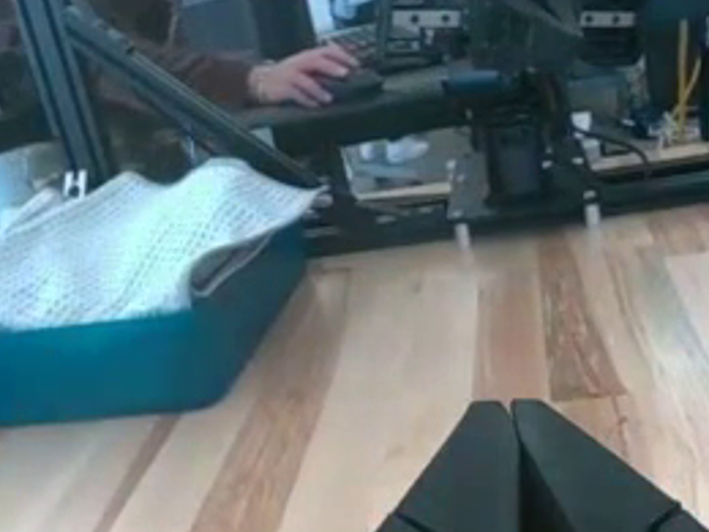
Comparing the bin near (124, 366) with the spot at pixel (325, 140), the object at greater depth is the spot at pixel (325, 140).
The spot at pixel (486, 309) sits 59 cm from the camera.
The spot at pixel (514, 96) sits 70 cm from the camera.
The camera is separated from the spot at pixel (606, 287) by 59 cm.
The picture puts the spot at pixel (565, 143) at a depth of 72 cm.
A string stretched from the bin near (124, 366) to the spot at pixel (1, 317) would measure 8 cm.
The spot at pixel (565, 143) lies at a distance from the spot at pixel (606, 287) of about 18 cm.
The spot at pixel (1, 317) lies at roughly 55 cm from the camera.
